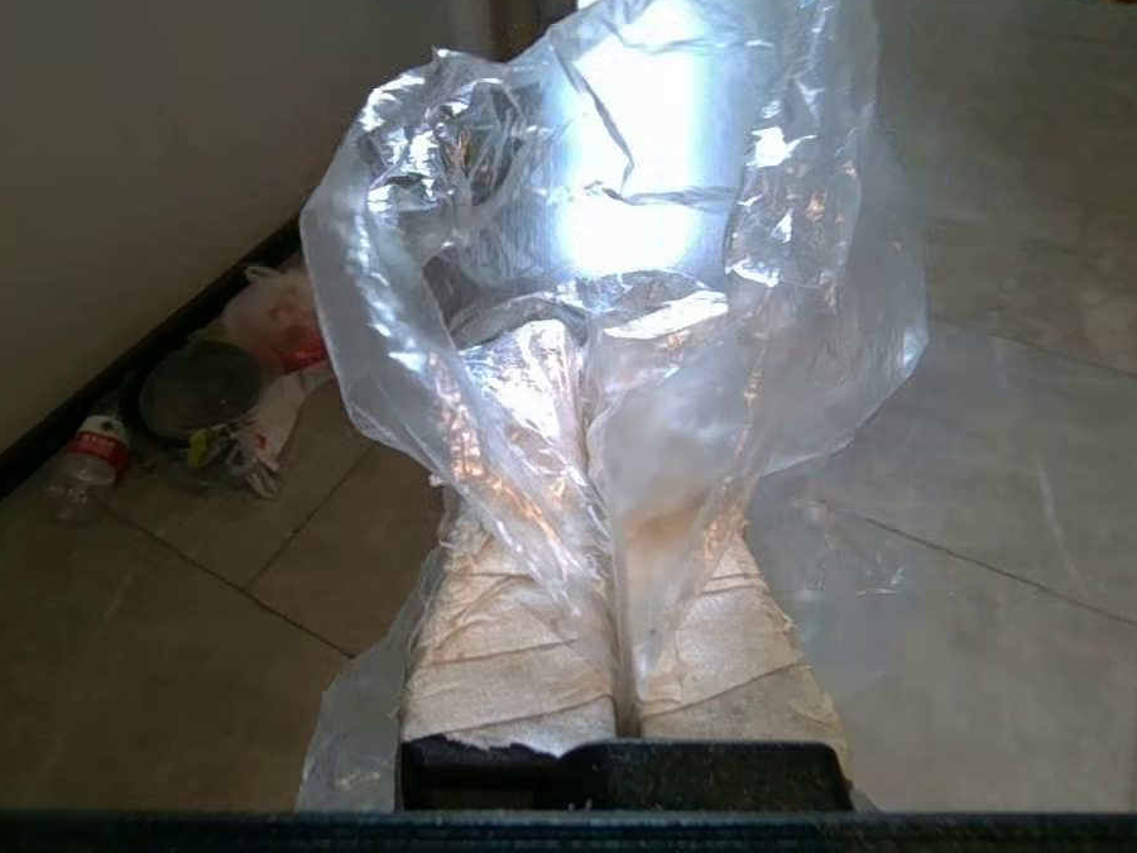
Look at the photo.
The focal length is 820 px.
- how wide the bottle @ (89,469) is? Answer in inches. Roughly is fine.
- Around 3 inches across.
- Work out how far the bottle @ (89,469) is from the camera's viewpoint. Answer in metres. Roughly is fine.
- Around 0.97 metres.
